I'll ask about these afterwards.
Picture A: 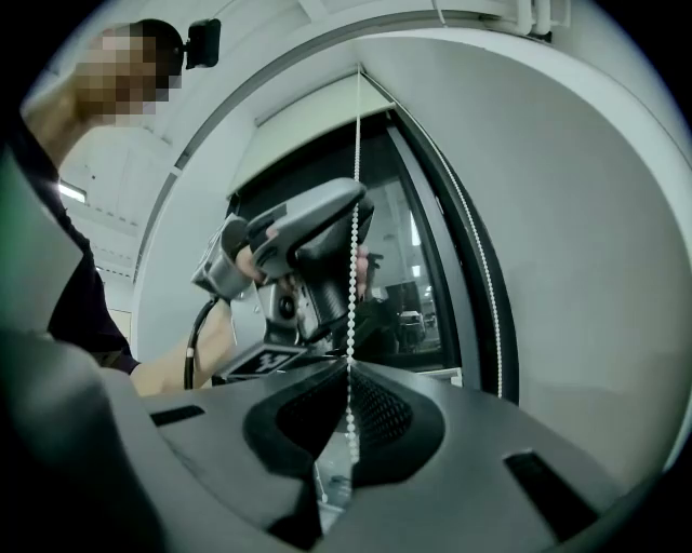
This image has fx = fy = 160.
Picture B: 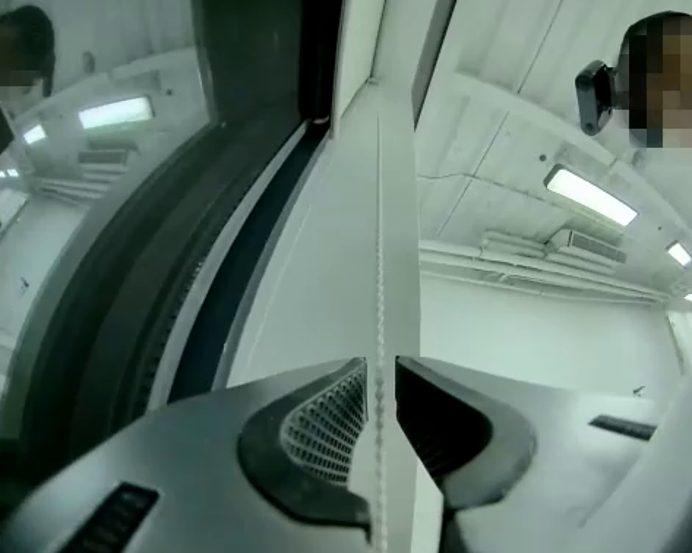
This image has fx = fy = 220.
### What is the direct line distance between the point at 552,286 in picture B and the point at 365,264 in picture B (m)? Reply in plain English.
A straight line from the point at 552,286 in picture B to the point at 365,264 in picture B would be 3.249m long.

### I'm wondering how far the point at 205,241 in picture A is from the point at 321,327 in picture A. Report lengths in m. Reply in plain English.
Between the point at 321,327 in picture A and the point at 205,241 in picture A, the distance is 0.654m.

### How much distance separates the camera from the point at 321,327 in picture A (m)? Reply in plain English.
Measured from the camera, the point at 321,327 in picture A is 0.138m away.

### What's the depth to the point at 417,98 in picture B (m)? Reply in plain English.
The point at 417,98 in picture B appears at a camera distance of 0.972m.

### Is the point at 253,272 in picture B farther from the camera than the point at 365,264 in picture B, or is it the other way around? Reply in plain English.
Comparing how far the point at 253,272 in picture B and the point at 365,264 in picture B are from the camera, the farther is the point at 365,264 in picture B.

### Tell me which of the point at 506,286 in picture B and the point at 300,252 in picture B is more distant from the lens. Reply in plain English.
From the camera's viewpoint, the farther of the point at 506,286 in picture B and the point at 300,252 in picture B is the point at 506,286 in picture B.

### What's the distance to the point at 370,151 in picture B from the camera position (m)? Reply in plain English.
The picture puts the point at 370,151 in picture B at a depth of 0.499m.

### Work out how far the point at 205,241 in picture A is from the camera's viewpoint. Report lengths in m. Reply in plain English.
In camera coordinates, the point at 205,241 in picture A has a depth of 0.503m.

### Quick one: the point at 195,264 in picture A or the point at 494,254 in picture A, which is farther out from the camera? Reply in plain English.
Of the point at 494,254 in picture A and the point at 195,264 in picture A, the more distant from the viewpoint is the point at 195,264 in picture A.

